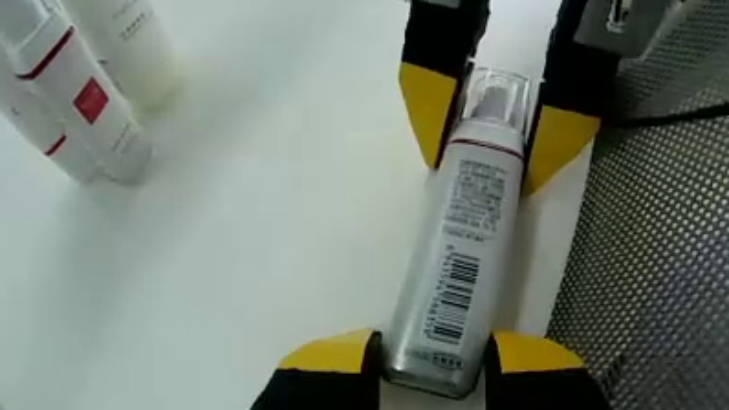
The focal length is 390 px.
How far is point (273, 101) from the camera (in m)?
0.182
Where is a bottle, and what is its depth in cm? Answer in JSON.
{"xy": [447, 306], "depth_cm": 10.4}
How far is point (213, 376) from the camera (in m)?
0.109
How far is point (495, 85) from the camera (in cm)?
15.4
